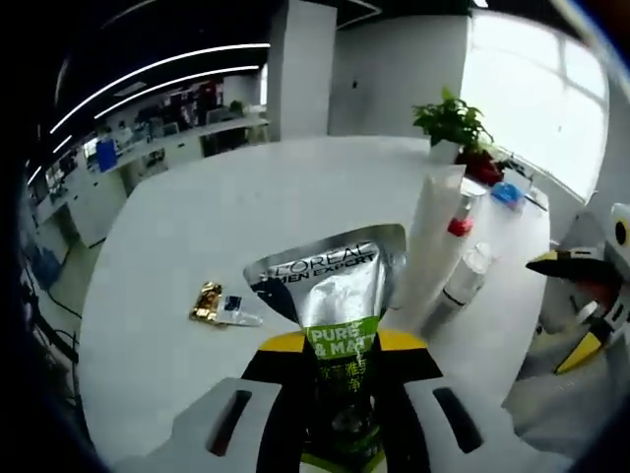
**Figure out whether the white round table located at [197, 217] or the gold sachet located at [206, 302] is nearer the camera.**
gold sachet

**The spot at [412, 307] nearer to the lens than the potted plant located at [453, 118]? Return a boolean.**
True

**Please estimate how far the tube located at [433, 236] lies from the potted plant located at [453, 118]. (in centimetres) Digits only.**
89.1

**Work out how far the small bottle located at [463, 286] is from the camera's viewpoint. (in centimetres) Digits only.**
15.6

**closest to cam between the spot at [496, 346] and the tube located at [433, 236]?**
tube located at [433, 236]

